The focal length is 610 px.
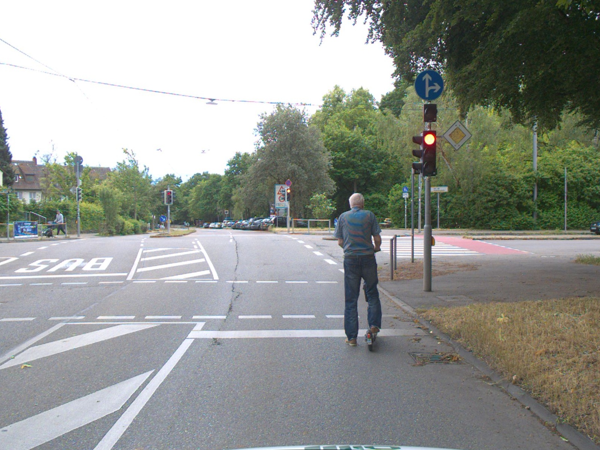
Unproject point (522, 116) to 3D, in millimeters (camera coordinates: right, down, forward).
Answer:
(7446, -3473, 20023)

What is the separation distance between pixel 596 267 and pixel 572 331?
10.3 m

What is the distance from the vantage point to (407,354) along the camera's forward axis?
23.0ft

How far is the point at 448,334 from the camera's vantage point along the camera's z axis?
304 inches

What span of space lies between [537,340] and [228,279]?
30.4ft

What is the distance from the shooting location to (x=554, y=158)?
1719 inches

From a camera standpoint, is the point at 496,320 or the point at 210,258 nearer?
the point at 496,320

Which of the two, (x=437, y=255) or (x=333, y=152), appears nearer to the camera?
(x=437, y=255)

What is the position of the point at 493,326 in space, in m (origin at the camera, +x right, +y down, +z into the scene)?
(2.25, 1.12, 6.96)

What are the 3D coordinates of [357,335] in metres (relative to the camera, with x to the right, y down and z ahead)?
(0.71, 1.29, 7.43)

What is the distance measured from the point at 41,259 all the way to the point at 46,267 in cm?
291

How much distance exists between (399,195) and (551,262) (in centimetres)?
2975

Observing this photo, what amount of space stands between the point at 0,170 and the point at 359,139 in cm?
4352

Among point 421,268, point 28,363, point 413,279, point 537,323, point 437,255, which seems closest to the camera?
point 28,363

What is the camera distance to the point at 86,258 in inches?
816

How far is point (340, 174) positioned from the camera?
198 feet

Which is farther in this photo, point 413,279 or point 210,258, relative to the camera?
point 210,258

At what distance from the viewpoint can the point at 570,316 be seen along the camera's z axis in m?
7.26

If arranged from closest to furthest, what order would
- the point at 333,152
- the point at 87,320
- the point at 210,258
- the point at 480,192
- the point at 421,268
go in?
the point at 87,320 < the point at 421,268 < the point at 210,258 < the point at 480,192 < the point at 333,152

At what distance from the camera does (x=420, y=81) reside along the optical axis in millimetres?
11948

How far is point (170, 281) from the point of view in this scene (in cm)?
1409

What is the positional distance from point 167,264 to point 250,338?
35.9ft

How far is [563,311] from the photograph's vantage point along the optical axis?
7611mm
